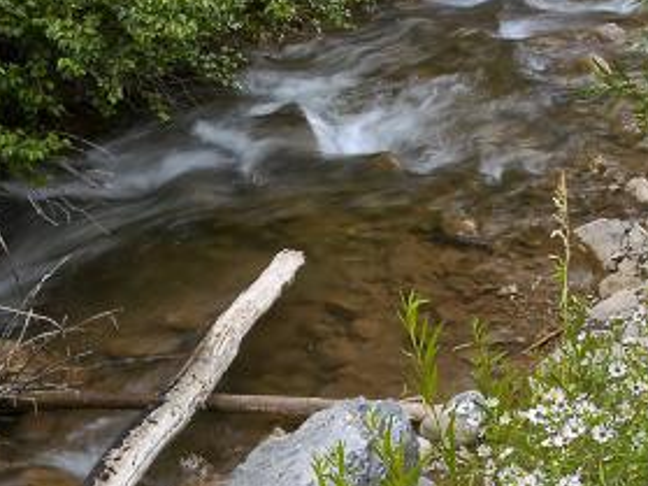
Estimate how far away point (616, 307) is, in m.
5.61
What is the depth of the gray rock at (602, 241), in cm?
659.0
